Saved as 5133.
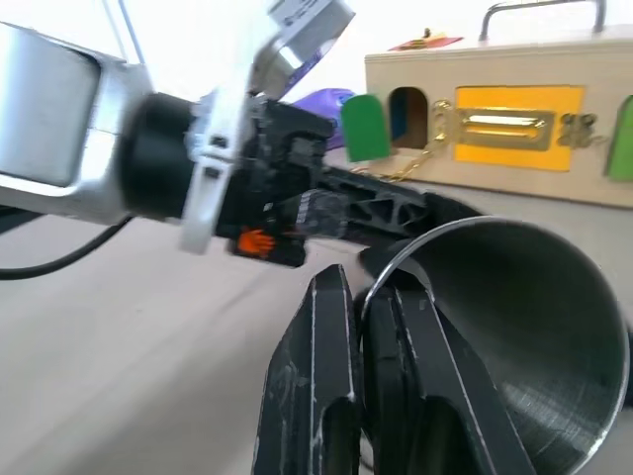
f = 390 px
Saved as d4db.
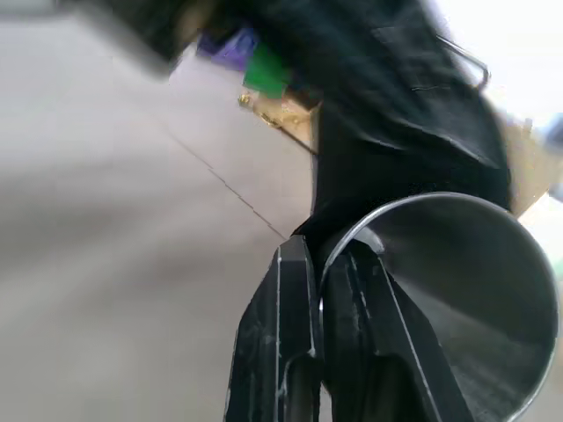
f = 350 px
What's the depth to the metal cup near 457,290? Looks like 10.1cm.
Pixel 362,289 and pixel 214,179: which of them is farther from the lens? The more distant is pixel 214,179.
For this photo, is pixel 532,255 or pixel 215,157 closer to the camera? Pixel 532,255 is the nearer one.
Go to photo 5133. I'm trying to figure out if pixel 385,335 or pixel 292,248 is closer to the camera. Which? Should be pixel 385,335.
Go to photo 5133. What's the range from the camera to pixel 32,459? Its depth is about 20.6cm.
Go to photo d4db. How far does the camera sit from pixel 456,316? Roughly 10.0cm from the viewpoint.
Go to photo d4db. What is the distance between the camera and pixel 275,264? Approximately 7.3cm.
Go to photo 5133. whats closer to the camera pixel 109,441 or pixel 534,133 The nearer one is pixel 109,441.
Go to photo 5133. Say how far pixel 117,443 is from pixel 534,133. About 39.2cm.
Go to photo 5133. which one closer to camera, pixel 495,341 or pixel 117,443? I'd say pixel 495,341.
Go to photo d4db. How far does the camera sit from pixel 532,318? Roughly 8.2cm from the viewpoint.
